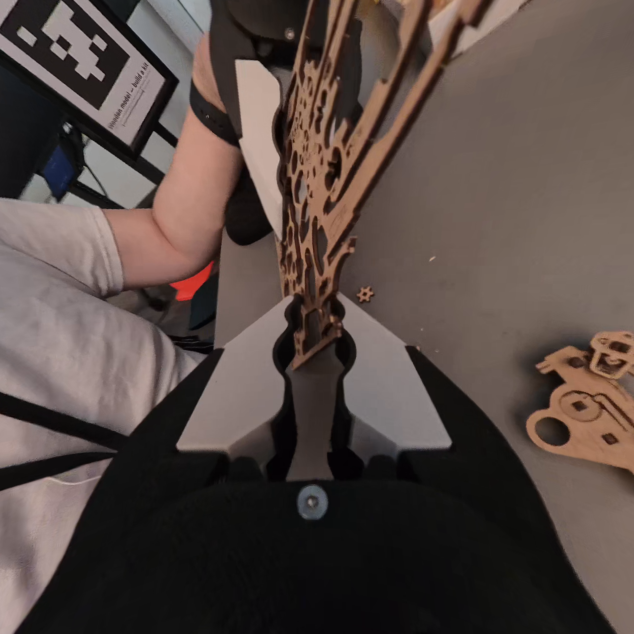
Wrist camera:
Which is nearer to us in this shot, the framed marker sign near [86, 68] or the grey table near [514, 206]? the grey table
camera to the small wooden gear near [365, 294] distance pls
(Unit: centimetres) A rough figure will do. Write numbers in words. eighteen centimetres
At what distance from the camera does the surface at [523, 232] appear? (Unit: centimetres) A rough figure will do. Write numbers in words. fourteen centimetres
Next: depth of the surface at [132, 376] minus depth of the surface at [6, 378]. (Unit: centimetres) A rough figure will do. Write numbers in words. seven centimetres
